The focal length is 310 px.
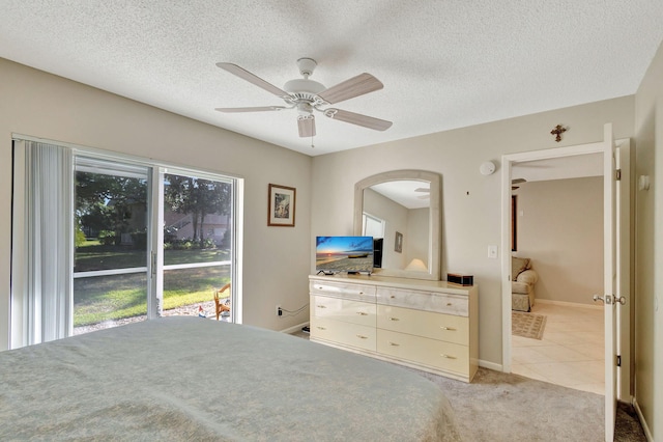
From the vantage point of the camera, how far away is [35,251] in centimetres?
217

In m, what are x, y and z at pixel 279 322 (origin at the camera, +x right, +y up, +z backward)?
(-0.68, -1.31, -4.08)

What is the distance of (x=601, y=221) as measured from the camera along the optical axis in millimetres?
5605

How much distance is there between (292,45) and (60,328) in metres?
2.55

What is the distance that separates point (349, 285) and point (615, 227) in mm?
2343

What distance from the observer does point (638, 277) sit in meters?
2.36

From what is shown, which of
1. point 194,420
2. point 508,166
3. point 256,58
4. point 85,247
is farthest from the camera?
point 508,166

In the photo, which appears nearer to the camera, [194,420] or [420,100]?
[194,420]

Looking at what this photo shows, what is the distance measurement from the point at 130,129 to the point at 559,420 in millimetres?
4059

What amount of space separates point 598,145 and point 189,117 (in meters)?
3.71

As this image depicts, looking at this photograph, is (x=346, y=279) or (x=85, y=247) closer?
(x=85, y=247)

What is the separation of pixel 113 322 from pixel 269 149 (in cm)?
246

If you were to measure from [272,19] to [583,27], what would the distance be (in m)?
1.66

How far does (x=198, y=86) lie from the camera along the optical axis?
2420 millimetres

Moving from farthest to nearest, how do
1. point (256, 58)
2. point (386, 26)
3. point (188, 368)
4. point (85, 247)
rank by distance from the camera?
point (85, 247)
point (256, 58)
point (386, 26)
point (188, 368)

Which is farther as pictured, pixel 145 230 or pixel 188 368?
pixel 145 230

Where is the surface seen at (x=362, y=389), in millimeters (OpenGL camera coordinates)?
(117, -643, -1197)

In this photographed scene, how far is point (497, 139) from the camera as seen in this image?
10.3 ft

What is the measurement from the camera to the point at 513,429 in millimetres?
2168

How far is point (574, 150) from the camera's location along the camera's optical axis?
274cm

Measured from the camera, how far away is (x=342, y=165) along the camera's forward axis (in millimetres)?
4305

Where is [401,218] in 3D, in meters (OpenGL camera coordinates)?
(0.84, 0.03, -3.75)

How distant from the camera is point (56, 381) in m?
1.26
